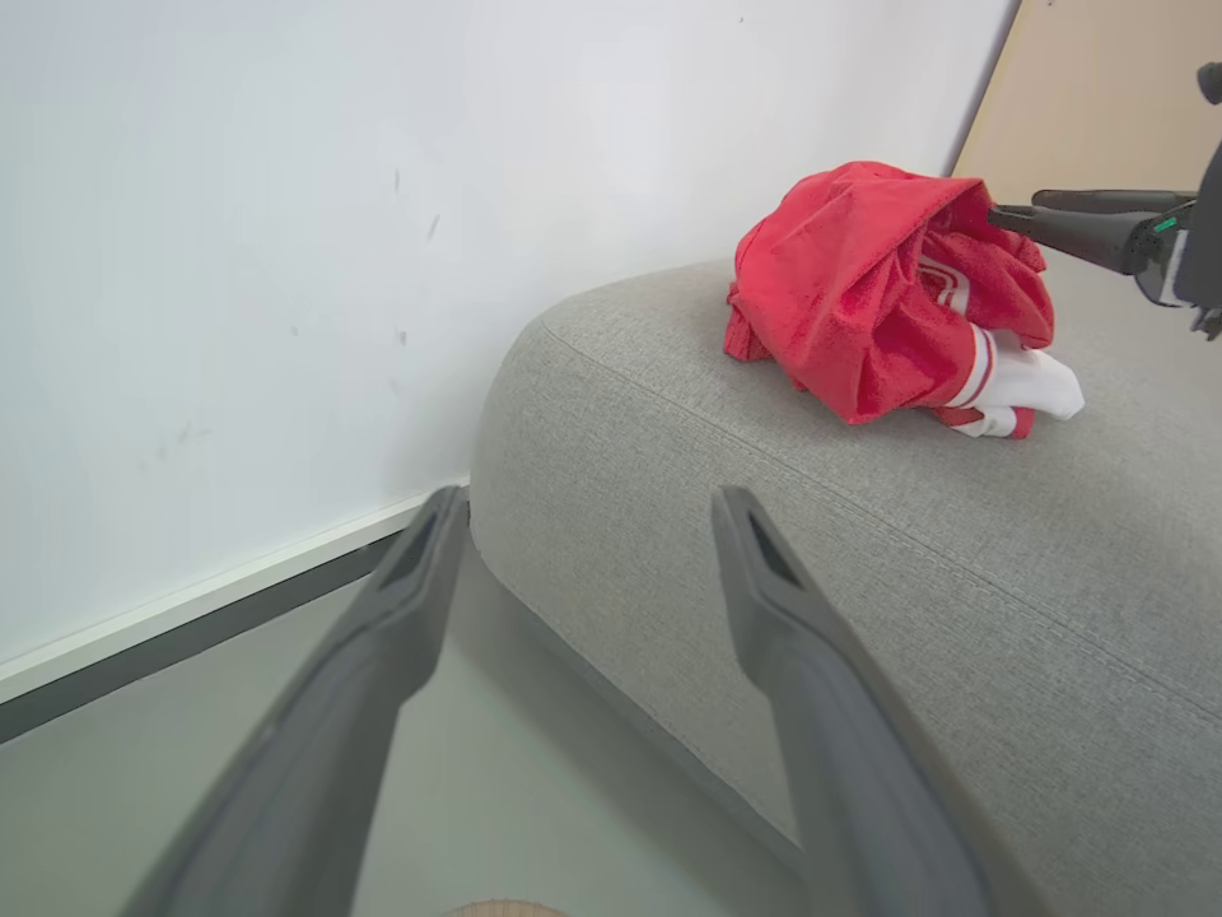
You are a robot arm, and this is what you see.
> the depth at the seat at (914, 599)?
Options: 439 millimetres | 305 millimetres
305 millimetres
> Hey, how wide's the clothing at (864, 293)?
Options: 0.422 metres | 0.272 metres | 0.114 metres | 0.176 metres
0.176 metres
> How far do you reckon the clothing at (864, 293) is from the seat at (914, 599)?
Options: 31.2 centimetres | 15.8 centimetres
15.8 centimetres
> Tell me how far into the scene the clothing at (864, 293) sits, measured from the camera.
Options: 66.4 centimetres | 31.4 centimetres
31.4 centimetres
